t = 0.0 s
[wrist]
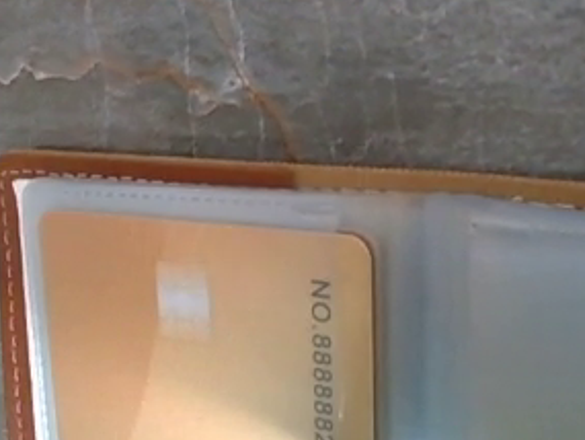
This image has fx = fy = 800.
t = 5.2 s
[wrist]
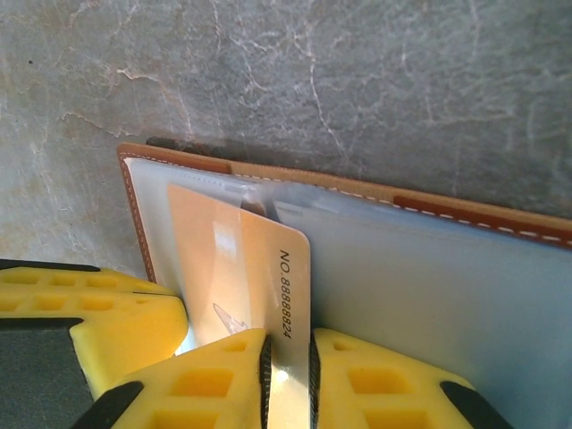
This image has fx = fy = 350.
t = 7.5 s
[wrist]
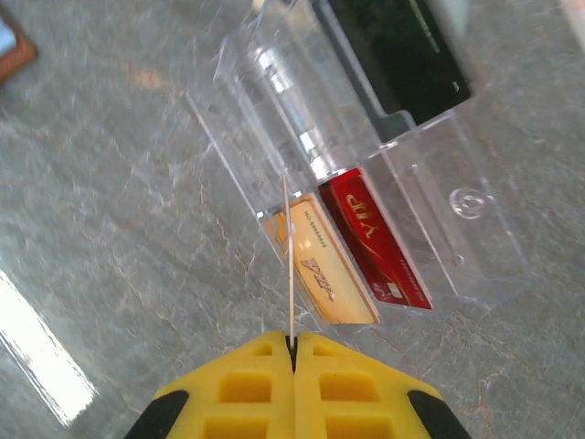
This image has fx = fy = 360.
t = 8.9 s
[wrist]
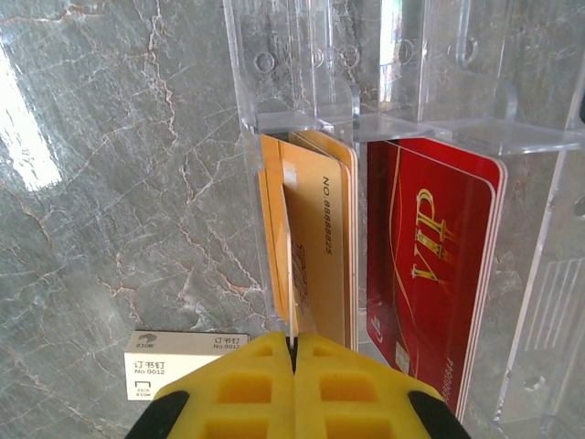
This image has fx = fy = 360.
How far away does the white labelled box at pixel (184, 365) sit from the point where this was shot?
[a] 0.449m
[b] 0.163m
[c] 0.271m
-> b
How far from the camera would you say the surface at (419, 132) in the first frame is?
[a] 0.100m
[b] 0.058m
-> a
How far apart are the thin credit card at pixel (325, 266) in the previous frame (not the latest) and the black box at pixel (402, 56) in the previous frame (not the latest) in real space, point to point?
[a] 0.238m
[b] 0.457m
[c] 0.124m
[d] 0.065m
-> c
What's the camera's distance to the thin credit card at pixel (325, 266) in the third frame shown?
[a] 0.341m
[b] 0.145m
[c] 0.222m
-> c
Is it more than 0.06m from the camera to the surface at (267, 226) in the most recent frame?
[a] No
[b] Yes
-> b
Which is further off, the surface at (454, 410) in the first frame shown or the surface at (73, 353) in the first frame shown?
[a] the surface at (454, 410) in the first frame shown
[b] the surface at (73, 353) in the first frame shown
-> b
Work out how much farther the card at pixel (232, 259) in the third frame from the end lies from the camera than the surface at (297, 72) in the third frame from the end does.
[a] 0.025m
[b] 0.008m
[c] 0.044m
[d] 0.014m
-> a
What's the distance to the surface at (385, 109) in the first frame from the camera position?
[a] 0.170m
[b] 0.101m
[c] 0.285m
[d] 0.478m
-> b
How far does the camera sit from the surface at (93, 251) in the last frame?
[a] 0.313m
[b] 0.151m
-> b
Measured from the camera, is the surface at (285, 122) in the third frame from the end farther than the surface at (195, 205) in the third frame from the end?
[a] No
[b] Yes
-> a
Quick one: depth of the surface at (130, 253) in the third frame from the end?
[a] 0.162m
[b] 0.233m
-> a
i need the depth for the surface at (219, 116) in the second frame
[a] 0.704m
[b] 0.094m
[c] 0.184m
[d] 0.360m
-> b
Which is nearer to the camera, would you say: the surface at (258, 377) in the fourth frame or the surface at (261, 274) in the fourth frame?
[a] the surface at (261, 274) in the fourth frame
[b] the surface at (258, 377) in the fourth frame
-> b
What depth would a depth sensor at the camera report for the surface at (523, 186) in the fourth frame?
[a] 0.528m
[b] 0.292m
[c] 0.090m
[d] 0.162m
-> d
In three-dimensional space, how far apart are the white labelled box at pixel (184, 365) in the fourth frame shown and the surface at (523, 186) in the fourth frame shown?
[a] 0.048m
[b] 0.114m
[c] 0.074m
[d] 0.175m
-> d
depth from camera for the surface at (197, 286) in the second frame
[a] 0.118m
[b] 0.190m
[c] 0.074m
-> a
